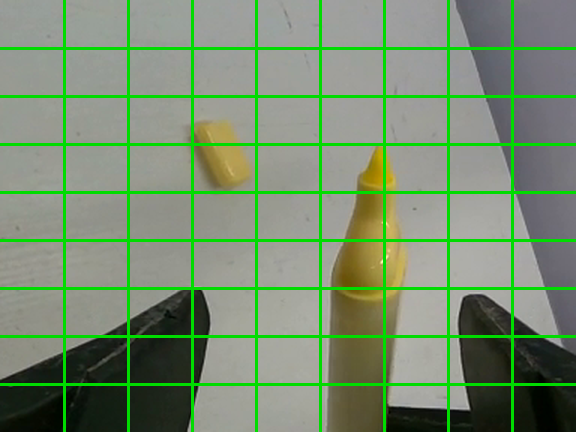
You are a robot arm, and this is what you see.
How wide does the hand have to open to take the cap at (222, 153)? 2.4 cm
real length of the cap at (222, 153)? 4.2 cm
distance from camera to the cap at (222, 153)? 36.1 cm
